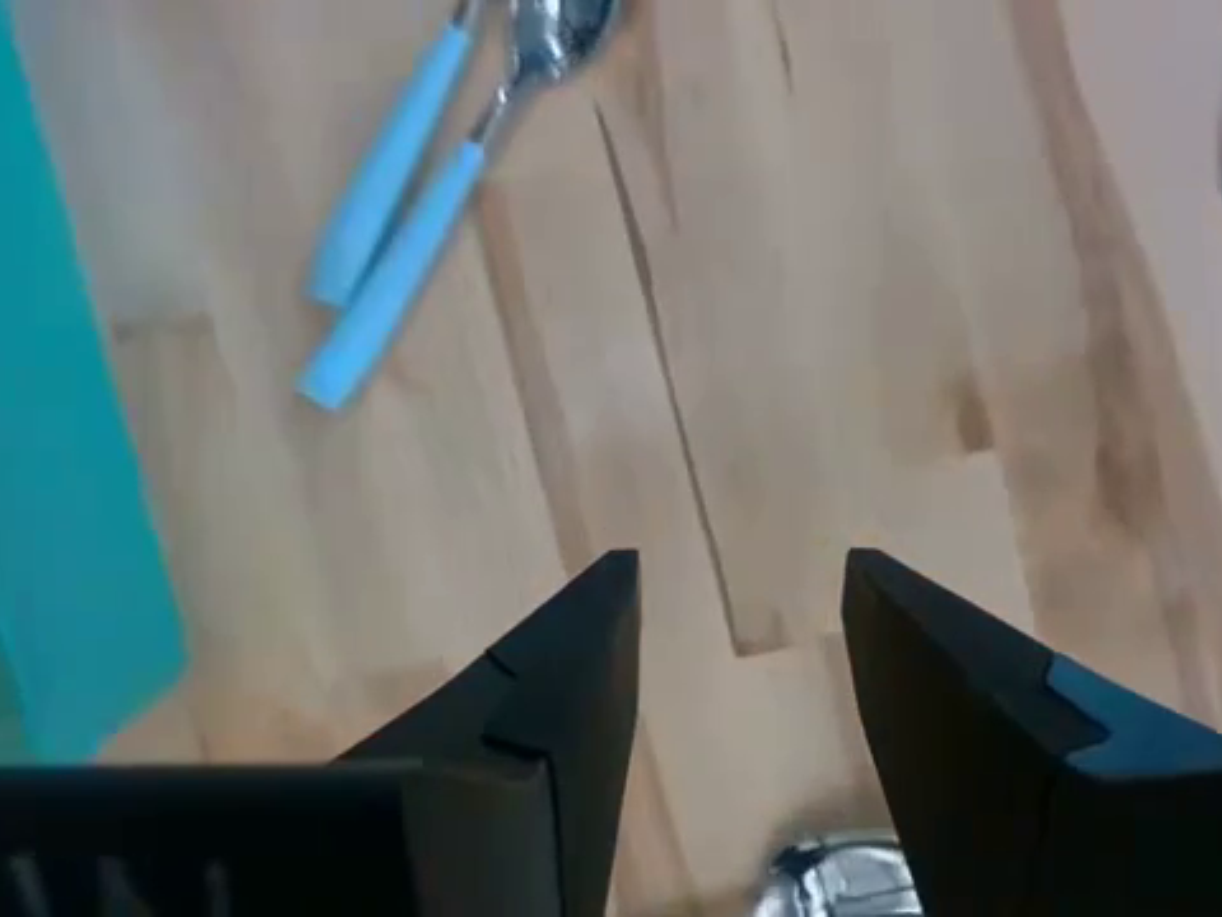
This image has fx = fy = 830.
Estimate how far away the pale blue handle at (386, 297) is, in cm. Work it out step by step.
Real size ≈ 8.8 cm
Edge pixels: (316, 403), (483, 153)
Size in the image = √((483 − 316)² + (403 − 153)²) = 301 px
Distance = focal length × real size ÷ size in the image = 830 × 8.8 ÷ 301 = 24.3 cm
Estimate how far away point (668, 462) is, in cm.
24.6
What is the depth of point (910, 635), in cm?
8.5
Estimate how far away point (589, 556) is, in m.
0.250
